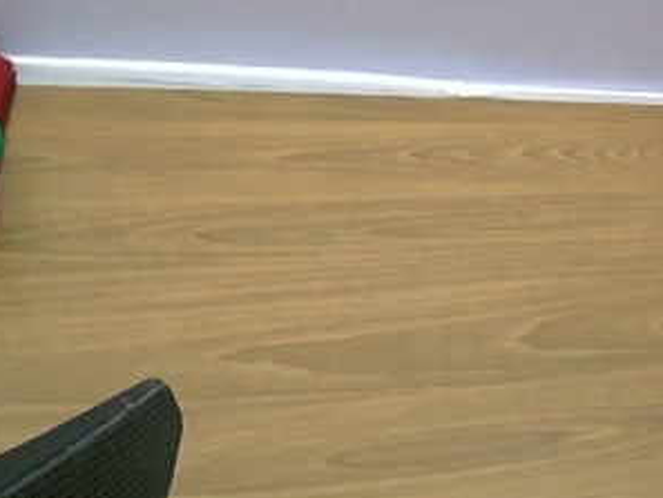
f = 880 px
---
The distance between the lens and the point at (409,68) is 71.4 cm.
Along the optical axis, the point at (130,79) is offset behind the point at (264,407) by 16.6 cm.
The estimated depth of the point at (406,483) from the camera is 48.1 cm.
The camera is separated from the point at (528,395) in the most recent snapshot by 52.9 cm.
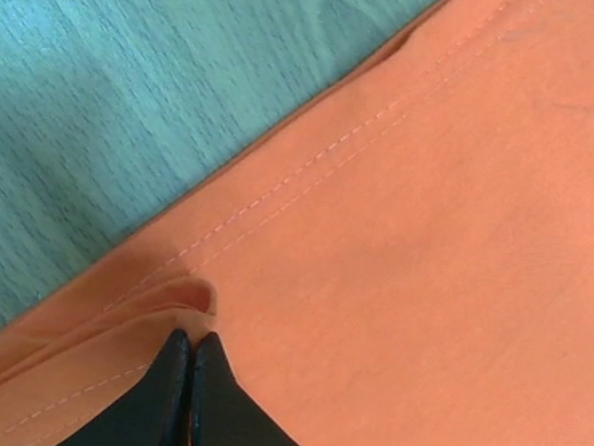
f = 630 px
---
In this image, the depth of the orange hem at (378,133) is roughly 17.9 cm.
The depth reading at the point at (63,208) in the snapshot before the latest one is 57.4 cm.
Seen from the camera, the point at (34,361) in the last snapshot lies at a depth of 15.1 cm.
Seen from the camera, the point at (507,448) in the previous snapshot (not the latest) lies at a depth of 50.4 cm.
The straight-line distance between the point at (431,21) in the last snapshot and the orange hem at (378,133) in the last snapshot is 3.3 cm.
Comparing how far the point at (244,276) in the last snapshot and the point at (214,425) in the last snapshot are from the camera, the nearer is the point at (214,425) in the last snapshot.
